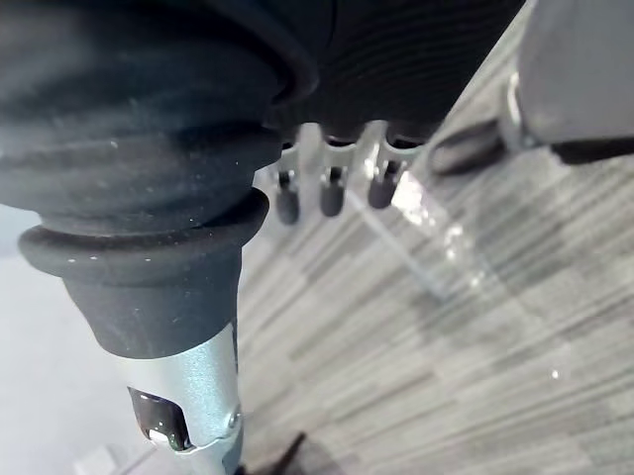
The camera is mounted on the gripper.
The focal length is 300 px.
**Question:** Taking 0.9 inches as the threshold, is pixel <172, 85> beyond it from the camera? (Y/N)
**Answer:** Y.

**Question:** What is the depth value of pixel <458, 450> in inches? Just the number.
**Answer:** 25.5

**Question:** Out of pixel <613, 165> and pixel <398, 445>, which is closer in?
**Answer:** pixel <613, 165>

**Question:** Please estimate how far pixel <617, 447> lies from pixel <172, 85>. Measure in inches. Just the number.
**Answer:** 31.3

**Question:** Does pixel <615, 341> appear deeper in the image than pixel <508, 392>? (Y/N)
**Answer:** N.

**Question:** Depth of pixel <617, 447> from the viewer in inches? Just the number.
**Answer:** 19.4

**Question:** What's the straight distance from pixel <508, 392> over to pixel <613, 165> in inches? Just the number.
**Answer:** 16.7

